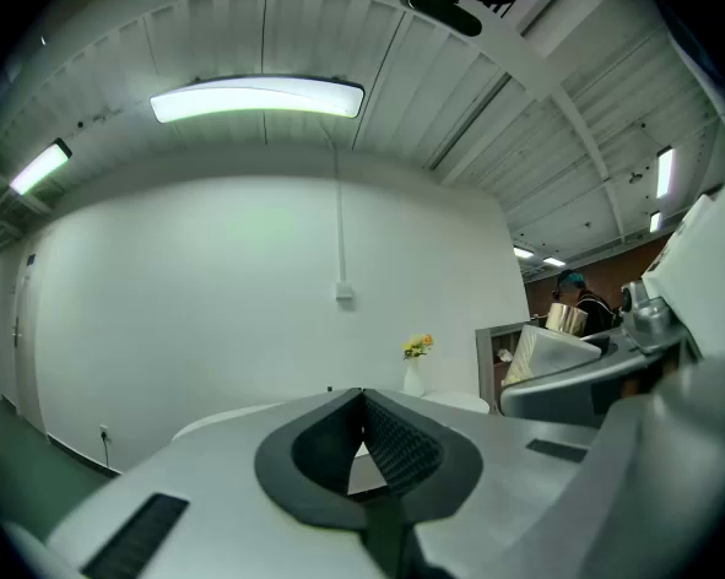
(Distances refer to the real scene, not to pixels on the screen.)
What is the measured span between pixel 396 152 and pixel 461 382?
1866 mm

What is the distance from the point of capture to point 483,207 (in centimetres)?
159.7

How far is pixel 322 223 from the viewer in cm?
108.5

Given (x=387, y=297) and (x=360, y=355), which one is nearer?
(x=360, y=355)

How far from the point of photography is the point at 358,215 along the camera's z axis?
116.6cm

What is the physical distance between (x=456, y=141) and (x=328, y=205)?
1.235m

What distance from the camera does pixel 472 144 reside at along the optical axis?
3.759 feet

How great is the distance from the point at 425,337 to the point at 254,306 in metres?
0.871

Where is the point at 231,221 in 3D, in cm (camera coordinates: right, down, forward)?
(-77.7, -41.3, 94.0)

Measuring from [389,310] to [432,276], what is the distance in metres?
0.408

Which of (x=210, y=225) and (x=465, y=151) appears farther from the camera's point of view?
(x=465, y=151)

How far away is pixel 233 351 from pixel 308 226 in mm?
811

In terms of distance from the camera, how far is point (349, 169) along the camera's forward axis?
123.6 centimetres

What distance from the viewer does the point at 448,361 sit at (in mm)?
1118

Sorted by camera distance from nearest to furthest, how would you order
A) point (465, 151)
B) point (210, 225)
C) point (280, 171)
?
point (210, 225), point (280, 171), point (465, 151)

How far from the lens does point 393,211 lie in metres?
1.247

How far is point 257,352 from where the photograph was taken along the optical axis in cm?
84.0

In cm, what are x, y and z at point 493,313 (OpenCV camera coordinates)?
(107.7, 18.7, 132.7)

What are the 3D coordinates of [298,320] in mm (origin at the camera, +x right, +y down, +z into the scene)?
(-335, 163, 932)

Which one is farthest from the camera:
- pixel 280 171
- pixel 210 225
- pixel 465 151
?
pixel 465 151

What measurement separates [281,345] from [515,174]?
263.0 centimetres

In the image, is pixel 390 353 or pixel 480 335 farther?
pixel 480 335

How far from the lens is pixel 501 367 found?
3.748 ft
